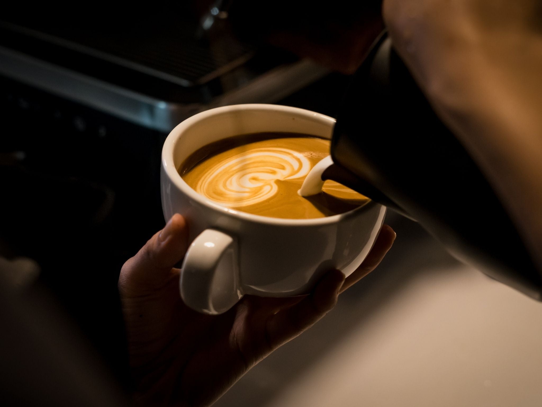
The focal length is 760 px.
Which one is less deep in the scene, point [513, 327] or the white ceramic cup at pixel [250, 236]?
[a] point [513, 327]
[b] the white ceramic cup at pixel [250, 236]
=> [b] the white ceramic cup at pixel [250, 236]
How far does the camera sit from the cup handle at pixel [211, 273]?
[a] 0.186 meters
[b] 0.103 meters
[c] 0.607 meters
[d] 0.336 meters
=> [d] 0.336 meters
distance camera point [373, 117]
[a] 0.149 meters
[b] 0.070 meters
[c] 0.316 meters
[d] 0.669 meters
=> [c] 0.316 meters
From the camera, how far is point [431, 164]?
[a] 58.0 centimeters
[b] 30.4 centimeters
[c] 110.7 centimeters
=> [b] 30.4 centimeters
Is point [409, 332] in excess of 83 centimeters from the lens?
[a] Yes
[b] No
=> [b] No
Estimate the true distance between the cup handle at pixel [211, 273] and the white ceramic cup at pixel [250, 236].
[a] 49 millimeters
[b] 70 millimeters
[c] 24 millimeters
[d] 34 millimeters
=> [c] 24 millimeters
